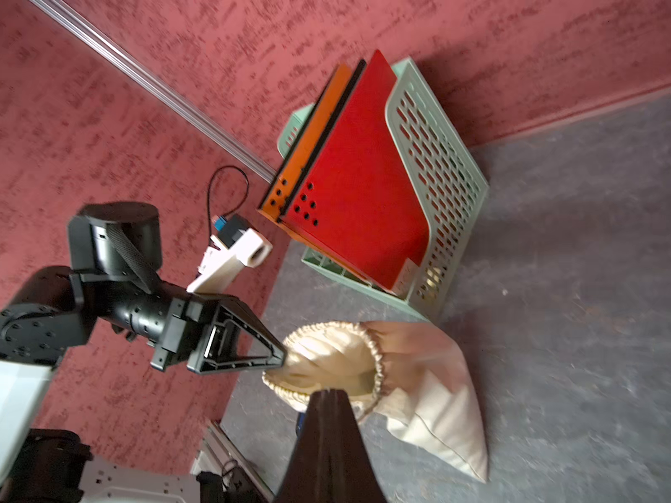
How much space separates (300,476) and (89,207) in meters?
0.31

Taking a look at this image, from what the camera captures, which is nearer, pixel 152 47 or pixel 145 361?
pixel 152 47

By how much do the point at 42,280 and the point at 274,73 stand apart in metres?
0.54

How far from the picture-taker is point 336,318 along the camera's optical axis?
0.65 meters

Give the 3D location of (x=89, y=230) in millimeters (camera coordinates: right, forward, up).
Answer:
(-223, 247, 18)

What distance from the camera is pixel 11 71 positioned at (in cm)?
56.5

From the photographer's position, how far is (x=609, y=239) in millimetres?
373

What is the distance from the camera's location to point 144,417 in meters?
0.71

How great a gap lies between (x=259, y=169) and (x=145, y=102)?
0.34 meters

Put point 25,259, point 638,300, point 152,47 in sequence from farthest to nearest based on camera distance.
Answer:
point 152,47 → point 25,259 → point 638,300

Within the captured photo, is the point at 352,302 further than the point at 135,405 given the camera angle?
No

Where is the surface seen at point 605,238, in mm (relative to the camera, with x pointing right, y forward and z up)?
(347, 376, 16)

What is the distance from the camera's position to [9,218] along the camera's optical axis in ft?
1.84

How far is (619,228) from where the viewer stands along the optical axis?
0.37 metres

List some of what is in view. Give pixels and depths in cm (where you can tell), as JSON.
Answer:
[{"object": "bag", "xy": [428, 382]}, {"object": "green file rack", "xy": [438, 175], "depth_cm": 43.0}]

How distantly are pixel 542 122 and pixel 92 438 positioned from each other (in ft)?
3.70

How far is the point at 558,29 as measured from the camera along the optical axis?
392mm

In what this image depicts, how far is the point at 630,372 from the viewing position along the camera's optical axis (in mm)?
314
